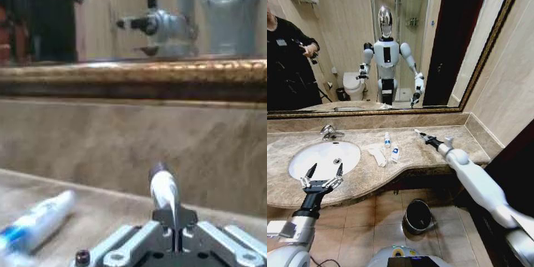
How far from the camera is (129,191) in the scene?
0.542m

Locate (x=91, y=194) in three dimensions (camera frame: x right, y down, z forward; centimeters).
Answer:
(-7.4, 8.3, 56.3)

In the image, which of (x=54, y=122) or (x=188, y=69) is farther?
(x=54, y=122)

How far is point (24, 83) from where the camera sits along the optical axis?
0.621m

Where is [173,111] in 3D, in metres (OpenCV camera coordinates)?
(0.064, -0.026, 0.472)

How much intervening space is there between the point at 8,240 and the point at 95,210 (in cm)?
14.9

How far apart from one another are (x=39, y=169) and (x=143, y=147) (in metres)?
0.257

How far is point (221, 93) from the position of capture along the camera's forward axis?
42.7 centimetres

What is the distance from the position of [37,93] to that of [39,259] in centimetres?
28.0

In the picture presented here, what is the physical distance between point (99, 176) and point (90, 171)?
19 millimetres

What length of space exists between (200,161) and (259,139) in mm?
93

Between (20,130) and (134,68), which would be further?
(20,130)

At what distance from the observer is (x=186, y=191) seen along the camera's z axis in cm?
48.3

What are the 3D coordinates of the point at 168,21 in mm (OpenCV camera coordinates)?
(145, -343, 1229)

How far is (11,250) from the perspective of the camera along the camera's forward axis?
394 millimetres

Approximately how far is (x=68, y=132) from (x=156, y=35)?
0.683m

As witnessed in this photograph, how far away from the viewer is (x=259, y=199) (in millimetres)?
425

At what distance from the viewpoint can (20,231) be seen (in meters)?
0.412

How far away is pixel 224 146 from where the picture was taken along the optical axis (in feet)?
1.440

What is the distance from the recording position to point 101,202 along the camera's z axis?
0.537m
